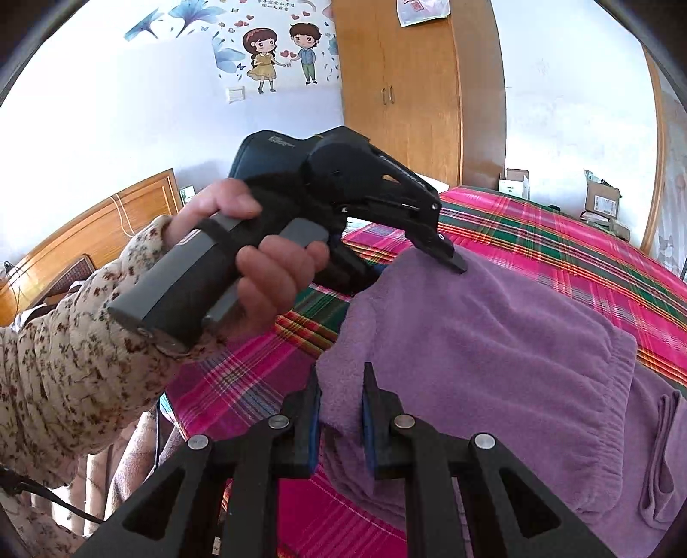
The camera is separated from the spot at (171, 278) by 9 cm.
The camera is separated from the spot at (213, 460) by 6 cm.
Looking through the camera, the spot at (262, 153) is about 12 cm away.
From the viewpoint of this photo, the spot at (348, 81) is 114 cm away.
The vector from the spot at (213, 460) to the spot at (414, 330) has a length of 14 cm.
The distance between the lens and the spot at (302, 125) is 126 cm.
Depth comparison of the spot at (459, 228) and the spot at (414, 330): the farther is the spot at (459, 228).
The Euclidean distance from the spot at (302, 125) to the spot at (171, 278) measures 154 cm.
